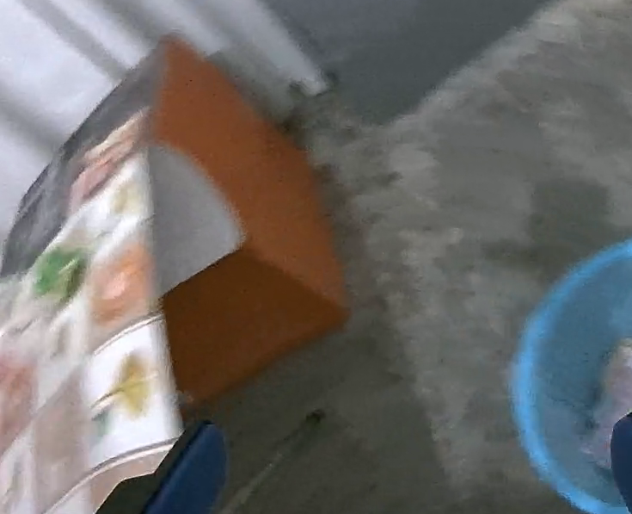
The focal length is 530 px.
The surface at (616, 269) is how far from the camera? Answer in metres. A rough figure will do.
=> 0.44 metres
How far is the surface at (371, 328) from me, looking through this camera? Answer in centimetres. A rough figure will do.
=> 82 centimetres
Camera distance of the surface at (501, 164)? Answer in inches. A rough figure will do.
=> 32 inches
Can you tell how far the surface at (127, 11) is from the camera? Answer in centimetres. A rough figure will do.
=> 101 centimetres
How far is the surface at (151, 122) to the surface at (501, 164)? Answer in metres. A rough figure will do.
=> 0.55 metres
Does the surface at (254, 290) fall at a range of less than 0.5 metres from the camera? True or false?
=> false
